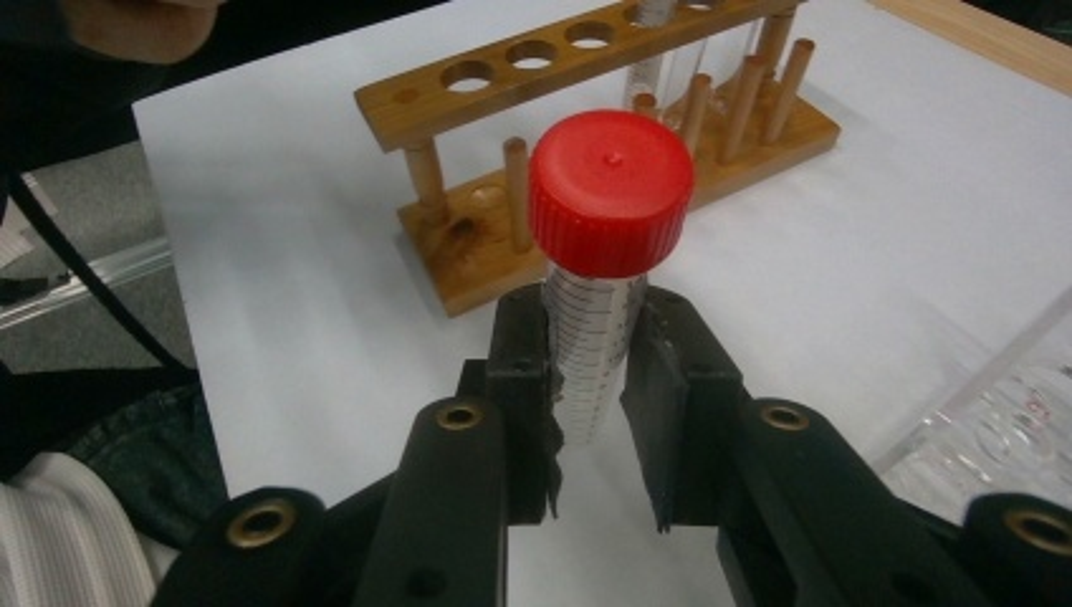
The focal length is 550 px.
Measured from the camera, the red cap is 2 inches away.
